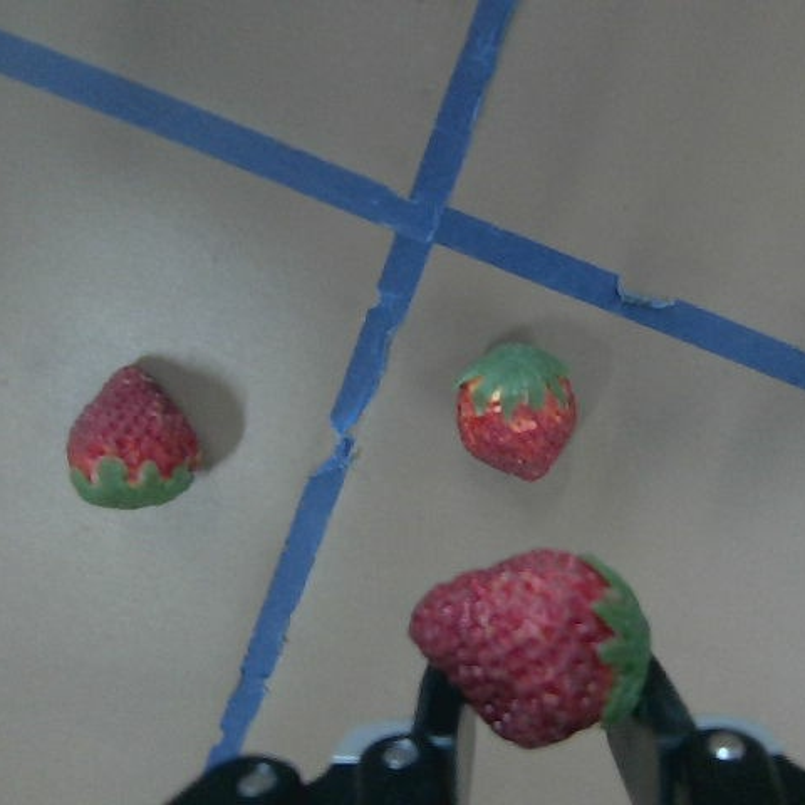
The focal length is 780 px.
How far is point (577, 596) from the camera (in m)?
0.12
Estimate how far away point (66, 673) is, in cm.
23.8
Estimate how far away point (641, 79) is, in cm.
18.9
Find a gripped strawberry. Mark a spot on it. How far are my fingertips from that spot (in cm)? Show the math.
Where the fingertips would meet: at (539, 685), depth ≈ 16.0 cm
Gripped strawberry: at (539, 636), depth ≈ 12.1 cm
Ahead = object depth - fingertip depth = 12.1 - 16.0 = -3.9 cm
Right of the fingertips ≈ -0.3 cm
Down from the fingertips ≈ -2.2 cm
Distance = √(ahead² + right² + down²) = √((-3.9)² + (-0.3)² + (-2.2)²) = 4.5 cm
